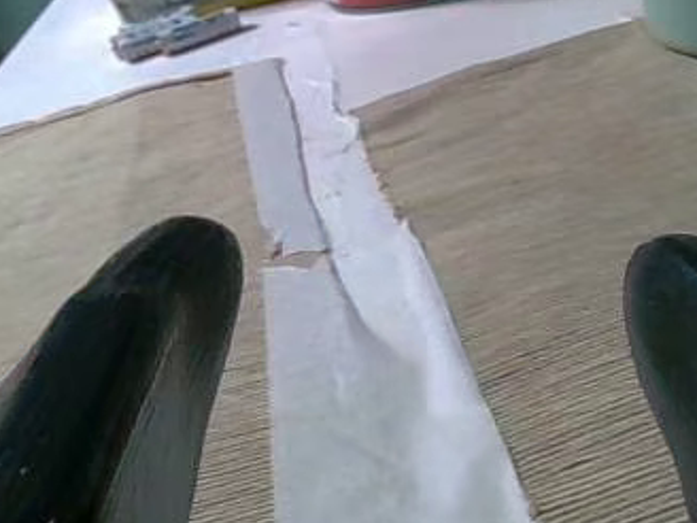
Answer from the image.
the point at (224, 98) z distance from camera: 36.1 cm.
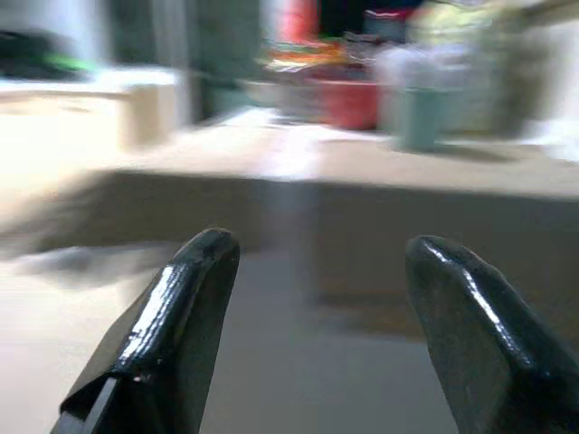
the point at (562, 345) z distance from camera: 6.0 cm.
